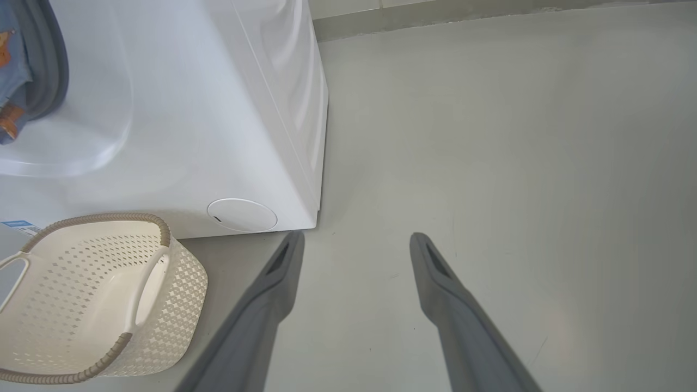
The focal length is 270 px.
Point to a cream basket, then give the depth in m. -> (180,293), 0.363 m
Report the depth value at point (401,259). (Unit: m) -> 0.412 m
